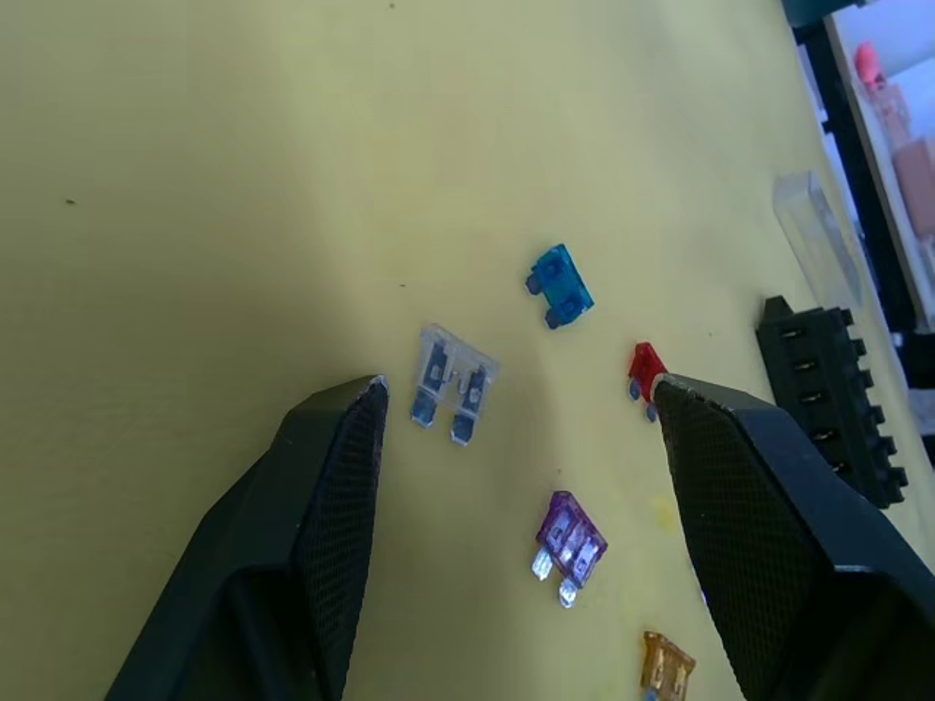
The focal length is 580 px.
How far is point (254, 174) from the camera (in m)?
0.094
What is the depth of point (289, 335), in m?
0.092
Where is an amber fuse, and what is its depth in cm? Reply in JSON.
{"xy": [666, 666], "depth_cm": 13.5}
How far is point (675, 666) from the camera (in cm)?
13.7
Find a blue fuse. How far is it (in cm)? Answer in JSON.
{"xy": [560, 288], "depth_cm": 13.7}
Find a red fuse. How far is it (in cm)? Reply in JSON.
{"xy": [640, 365], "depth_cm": 16.5}
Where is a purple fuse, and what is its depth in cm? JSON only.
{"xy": [566, 536], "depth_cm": 12.1}
